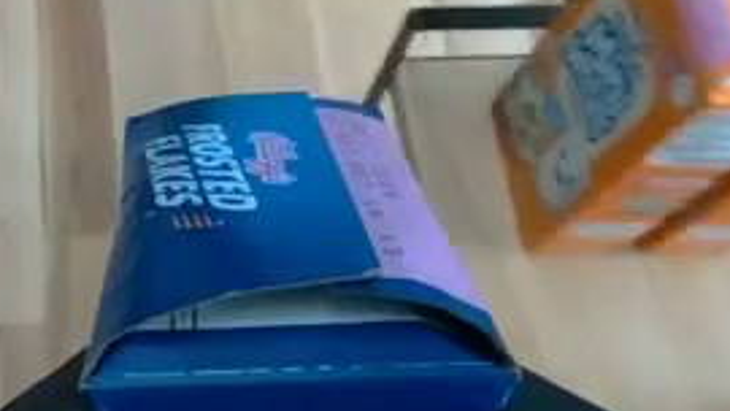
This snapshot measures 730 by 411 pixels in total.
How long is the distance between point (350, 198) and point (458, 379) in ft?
0.083

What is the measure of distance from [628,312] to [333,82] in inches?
10.23

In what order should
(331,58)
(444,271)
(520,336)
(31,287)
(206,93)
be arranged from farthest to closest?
(331,58) > (206,93) > (31,287) > (520,336) > (444,271)

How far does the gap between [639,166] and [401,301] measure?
9.14 inches

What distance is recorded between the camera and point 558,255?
37.9 centimetres

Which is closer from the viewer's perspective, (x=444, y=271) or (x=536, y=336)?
(x=444, y=271)

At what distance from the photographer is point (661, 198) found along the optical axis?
0.331m

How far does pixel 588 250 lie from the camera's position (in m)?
0.377

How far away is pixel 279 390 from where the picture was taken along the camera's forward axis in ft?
0.267

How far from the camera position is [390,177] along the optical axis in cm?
10.8

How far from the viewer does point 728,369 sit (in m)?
0.378

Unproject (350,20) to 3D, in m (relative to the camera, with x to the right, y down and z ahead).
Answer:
(-0.012, -0.123, 0.593)

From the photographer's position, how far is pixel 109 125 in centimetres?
51.1

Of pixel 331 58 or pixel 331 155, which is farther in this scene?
pixel 331 58

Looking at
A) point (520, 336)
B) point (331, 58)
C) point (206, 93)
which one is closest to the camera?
point (520, 336)

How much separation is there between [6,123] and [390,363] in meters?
0.466

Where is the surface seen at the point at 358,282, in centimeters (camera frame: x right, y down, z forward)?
(-0.1, 0.8, 8.7)

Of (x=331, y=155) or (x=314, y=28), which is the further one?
(x=314, y=28)

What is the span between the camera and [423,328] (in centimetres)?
8.8

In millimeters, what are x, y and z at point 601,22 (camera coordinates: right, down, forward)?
(79, -63, 321)

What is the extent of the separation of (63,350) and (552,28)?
0.288 m

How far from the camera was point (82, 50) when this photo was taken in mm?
527

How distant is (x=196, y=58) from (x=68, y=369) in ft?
1.567
